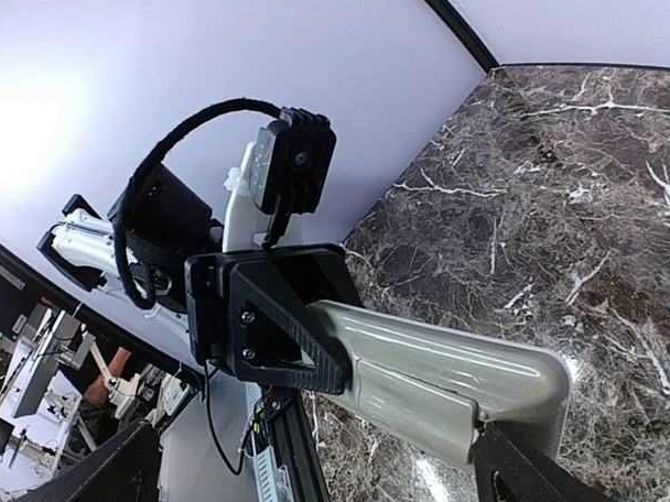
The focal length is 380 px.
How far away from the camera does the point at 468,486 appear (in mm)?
283

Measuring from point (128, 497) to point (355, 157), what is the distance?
730 mm

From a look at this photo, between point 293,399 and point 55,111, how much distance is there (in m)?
0.692

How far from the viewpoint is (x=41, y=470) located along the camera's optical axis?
2089 millimetres

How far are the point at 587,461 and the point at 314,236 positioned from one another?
65.3cm

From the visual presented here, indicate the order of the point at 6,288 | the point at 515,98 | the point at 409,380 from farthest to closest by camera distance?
1. the point at 6,288
2. the point at 515,98
3. the point at 409,380

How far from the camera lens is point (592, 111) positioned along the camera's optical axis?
1.373 ft

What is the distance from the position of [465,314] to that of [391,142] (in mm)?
455

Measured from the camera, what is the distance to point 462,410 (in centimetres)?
10.1

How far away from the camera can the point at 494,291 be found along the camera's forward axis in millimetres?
404

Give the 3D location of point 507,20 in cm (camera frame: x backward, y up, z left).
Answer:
(-57.1, 43.3, -32.8)

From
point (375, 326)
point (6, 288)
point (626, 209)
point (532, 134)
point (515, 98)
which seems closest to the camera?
point (375, 326)

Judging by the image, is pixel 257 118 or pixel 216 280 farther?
pixel 257 118

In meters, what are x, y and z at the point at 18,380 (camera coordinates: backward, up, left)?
(-2.728, -1.312, 3.202)

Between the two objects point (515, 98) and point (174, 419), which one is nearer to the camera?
point (515, 98)

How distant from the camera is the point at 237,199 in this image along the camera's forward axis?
0.674 feet

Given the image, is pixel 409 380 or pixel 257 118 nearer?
pixel 409 380

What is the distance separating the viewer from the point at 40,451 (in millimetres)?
2180

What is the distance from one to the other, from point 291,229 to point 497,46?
723 mm

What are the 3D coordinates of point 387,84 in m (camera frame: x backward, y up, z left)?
(-0.715, 0.339, -0.109)

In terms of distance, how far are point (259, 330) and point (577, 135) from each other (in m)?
0.475

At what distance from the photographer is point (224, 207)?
0.716 m

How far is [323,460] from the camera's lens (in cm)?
43.5
